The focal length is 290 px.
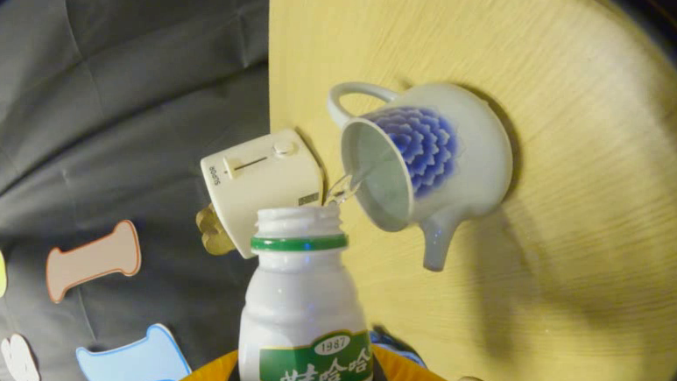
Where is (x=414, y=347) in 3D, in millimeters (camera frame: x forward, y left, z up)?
(318, -110, -233)

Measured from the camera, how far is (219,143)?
2.500 ft

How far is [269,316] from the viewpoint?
0.277ft

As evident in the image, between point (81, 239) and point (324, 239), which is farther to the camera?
point (81, 239)

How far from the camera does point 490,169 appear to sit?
12.2 centimetres

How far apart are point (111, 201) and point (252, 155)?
54.2 cm

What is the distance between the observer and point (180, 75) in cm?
70.2

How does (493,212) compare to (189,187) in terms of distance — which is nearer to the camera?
(493,212)

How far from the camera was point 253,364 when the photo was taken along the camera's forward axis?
0.081 meters

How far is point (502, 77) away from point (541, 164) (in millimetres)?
54

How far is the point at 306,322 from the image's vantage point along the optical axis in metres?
0.082

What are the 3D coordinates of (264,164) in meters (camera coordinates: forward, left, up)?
(0.410, 0.109, 0.046)

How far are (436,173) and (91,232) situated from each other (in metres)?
0.839

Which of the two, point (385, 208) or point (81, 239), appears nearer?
point (385, 208)

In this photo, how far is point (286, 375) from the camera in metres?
0.075

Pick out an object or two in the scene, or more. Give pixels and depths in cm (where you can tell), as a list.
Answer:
- pale wooden worktop [572, 172]
- cream toaster [261, 176]: 39.9 cm
- water bottle [305, 363]
- teapot [432, 158]: 11.3 cm

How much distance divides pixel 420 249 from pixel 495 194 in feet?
0.489

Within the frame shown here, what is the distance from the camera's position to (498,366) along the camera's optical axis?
16.9cm
